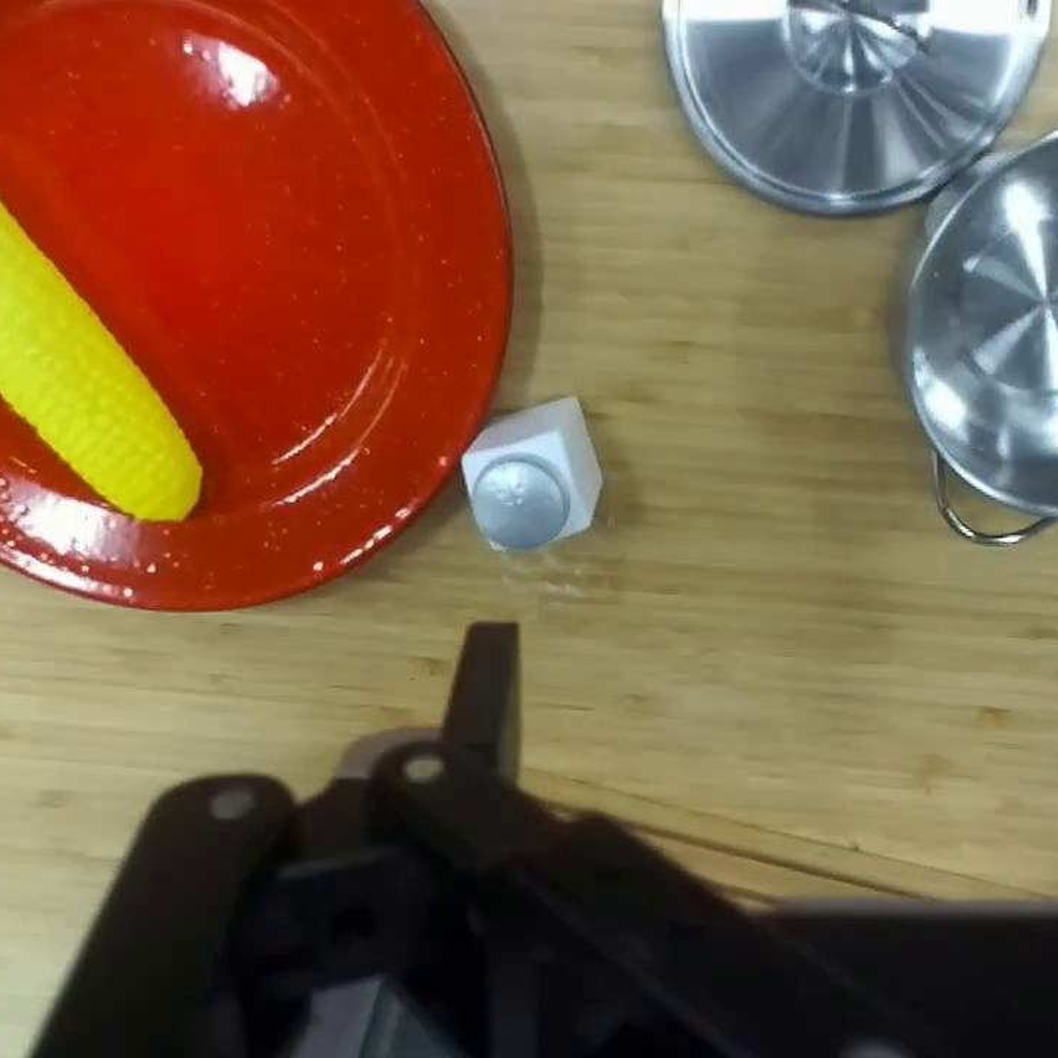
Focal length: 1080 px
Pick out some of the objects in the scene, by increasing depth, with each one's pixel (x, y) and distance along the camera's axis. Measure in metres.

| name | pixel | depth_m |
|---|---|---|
| small white box | [534, 476] | 0.336 |
| silver pot lid | [813, 106] | 0.356 |

